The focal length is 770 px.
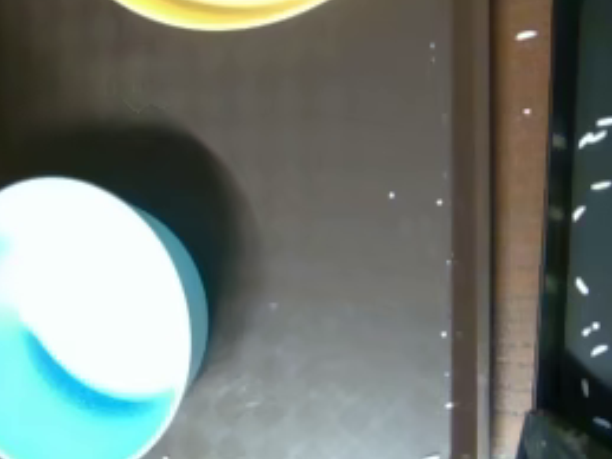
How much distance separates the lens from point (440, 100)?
299 mm

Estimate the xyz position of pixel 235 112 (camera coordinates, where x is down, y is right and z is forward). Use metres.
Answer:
(-0.050, -0.030, 0.322)

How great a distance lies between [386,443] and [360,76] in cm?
14.6

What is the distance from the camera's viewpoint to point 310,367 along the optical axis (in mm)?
318

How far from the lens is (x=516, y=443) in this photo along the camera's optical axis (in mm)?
296

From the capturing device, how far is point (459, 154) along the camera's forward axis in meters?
0.298

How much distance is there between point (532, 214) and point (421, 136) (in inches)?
1.98

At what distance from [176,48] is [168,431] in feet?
0.551

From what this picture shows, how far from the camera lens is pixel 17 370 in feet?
1.106

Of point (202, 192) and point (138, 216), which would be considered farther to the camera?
point (202, 192)

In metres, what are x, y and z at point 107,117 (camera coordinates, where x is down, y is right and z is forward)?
(-0.051, -0.090, 0.339)

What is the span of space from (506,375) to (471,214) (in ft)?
0.202

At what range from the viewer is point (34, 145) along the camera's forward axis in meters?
0.350

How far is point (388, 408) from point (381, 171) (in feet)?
0.306

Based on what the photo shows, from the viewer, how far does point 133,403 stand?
338 millimetres

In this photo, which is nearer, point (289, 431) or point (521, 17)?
point (521, 17)

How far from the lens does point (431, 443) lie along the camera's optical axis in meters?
0.306

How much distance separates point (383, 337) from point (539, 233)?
7.1cm

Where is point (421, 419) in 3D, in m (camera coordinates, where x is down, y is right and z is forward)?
(0.074, 0.044, 0.307)

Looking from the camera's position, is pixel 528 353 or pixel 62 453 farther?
pixel 62 453

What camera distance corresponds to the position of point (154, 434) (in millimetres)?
312
